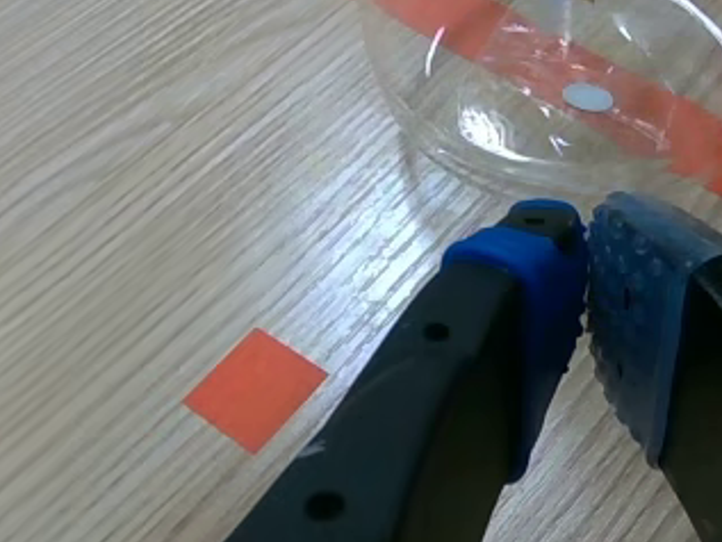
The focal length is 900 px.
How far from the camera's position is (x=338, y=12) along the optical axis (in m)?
0.23

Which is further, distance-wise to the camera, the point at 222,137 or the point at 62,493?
the point at 222,137

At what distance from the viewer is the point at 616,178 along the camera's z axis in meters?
0.19

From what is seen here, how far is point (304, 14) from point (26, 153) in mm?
76

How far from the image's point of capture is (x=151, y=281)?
0.652ft

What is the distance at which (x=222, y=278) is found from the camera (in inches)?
7.68

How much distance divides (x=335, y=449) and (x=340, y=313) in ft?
0.35

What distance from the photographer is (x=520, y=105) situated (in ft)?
0.66

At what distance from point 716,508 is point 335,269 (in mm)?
107

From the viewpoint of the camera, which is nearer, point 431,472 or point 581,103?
point 431,472

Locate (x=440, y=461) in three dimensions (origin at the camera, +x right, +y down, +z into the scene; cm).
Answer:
(0.7, 1.6, 7.9)

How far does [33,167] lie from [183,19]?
0.06 metres

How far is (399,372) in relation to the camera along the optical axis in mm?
86

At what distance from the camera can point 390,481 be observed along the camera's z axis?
72 mm

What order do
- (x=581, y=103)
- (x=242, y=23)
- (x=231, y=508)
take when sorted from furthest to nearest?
1. (x=242, y=23)
2. (x=581, y=103)
3. (x=231, y=508)

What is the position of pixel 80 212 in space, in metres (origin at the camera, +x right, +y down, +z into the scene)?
(-0.062, -0.014, 0.214)

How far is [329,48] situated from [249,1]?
1.28 inches

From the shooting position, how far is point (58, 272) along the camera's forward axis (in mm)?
205

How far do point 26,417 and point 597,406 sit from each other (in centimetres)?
10.9

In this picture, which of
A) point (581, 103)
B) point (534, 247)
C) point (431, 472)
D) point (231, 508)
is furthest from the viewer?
point (581, 103)

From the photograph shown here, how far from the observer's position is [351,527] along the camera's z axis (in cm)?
6.8

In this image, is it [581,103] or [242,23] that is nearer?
[581,103]

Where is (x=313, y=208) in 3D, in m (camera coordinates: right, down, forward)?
(-0.010, -0.014, 0.200)
